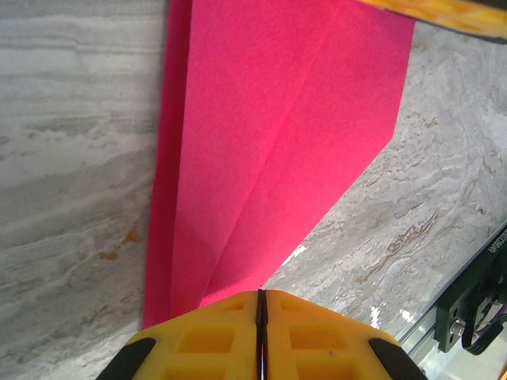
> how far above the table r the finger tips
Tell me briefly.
I'd estimate 2.1 cm.
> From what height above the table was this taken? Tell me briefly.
It's 8.2 cm up.
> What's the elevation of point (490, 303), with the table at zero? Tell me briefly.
Its height is 1.8 cm.
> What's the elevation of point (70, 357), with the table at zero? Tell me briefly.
It's 0.0 cm up.
